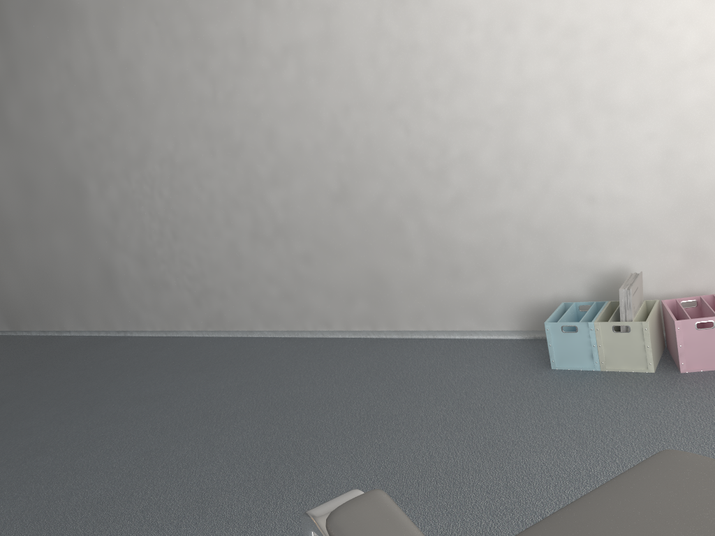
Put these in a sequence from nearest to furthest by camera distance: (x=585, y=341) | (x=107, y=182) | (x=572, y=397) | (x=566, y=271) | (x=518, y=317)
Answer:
(x=572, y=397), (x=585, y=341), (x=566, y=271), (x=518, y=317), (x=107, y=182)

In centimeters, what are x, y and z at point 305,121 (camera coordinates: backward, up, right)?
(-317, 75, -27)

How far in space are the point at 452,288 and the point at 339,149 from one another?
0.89m

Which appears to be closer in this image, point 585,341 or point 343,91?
point 585,341

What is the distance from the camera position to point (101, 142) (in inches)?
164

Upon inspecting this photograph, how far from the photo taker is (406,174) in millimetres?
2935

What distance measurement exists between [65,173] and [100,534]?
3246 millimetres

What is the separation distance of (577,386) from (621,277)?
555mm

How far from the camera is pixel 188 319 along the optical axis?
4173 millimetres

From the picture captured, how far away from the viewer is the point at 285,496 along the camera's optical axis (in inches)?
75.8

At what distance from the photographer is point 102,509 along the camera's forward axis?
2094mm

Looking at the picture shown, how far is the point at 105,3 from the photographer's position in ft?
12.3

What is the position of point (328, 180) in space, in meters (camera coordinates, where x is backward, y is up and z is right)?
(-3.20, 0.45, -0.15)

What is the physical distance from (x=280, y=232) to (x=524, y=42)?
165 cm

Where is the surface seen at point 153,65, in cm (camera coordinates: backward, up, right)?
(-367, 120, -121)

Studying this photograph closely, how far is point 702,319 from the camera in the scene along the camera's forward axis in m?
2.10

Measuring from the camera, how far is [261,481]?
2.05 meters

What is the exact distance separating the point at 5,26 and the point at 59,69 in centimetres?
65

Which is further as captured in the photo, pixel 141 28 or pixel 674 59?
pixel 141 28

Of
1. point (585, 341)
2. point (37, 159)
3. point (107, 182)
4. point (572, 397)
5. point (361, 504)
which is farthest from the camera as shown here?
point (37, 159)

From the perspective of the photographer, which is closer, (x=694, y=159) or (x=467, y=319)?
(x=694, y=159)

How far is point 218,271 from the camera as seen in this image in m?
3.87

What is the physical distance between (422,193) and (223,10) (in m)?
1.47
